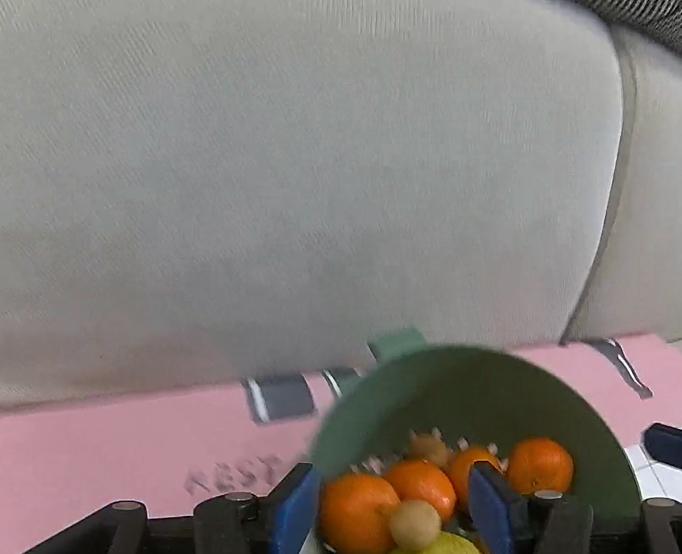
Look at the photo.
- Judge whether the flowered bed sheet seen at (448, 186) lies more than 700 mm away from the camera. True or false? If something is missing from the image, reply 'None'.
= None
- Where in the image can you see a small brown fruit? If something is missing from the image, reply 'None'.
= (416, 524)
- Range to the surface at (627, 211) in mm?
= 392
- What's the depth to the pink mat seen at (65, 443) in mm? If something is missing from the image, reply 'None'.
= 278
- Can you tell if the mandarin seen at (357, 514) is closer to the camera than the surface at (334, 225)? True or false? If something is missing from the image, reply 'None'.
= True.
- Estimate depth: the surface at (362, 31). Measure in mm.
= 286
